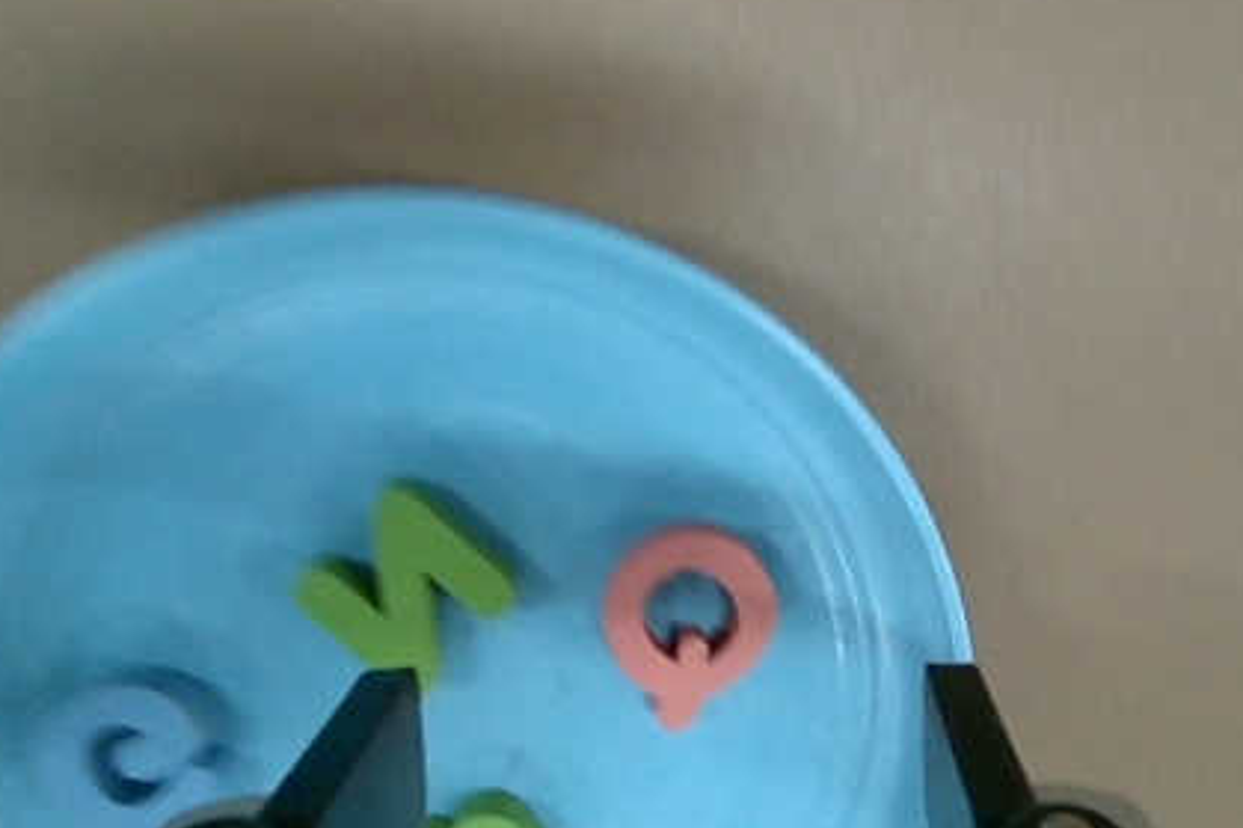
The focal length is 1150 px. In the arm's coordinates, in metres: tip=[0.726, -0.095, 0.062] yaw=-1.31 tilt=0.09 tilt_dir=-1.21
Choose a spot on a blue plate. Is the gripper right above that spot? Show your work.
Blue plate: pixel (102, 511)
Where the gripper would land: (660, 585)
Offset right in the picture: about -0.100 m
Offset up in the picture: about 0.016 m
Picture right, in the arm's axes = (cos(yaw), sin(yaw)) = (cos(-1.31), sin(-1.31)) = (0.258, -0.966)
Picture up, in the arm's axes = (-sin(yaw), cos(yaw)) = (0.966, 0.258)
Move = offset right * picture right + offset up * picture up = -0.100 * (0.258, -0.966) + 0.016 * (0.966, 0.258) = (-0.010, 0.101) m
New position = tip + move = (0.726, -0.095) + (-0.010, 0.101) = (0.716, 0.006) m
Length of the move = sqrt((-0.010)^2 + 0.101^2) = 0.101 m
Lined up (within 0.02 m)? 0.101 >= 0.02, so no
